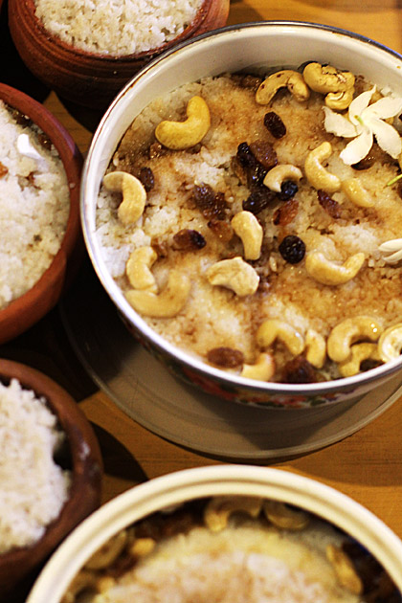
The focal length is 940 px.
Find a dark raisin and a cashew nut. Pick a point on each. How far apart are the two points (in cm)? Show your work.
Dark raisin: pixel (299, 371), depth ≈ 43.8 cm
Cashew nut: pixel (163, 299), depth ≈ 44.8 cm
Difference across the image ≈ 7.2 cm
Depth difference = 44.8 − 43.8 = 1.0 cm
Distance = √(difference across the image² + depth difference²) = √(7.2² + 1.0²) = 7.3 cm
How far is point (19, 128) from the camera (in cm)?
48.8
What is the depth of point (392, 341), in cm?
43.9
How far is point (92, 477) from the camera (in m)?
0.427
